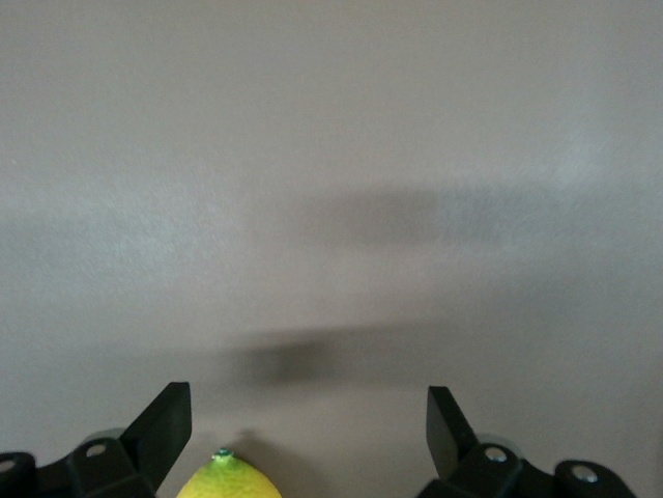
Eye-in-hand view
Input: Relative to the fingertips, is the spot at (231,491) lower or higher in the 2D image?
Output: lower
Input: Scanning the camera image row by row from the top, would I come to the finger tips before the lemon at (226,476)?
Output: yes
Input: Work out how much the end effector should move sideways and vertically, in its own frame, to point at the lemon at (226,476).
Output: left by 4.2 cm and down by 4.7 cm
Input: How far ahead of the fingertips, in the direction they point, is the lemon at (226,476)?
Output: approx. 2.3 cm
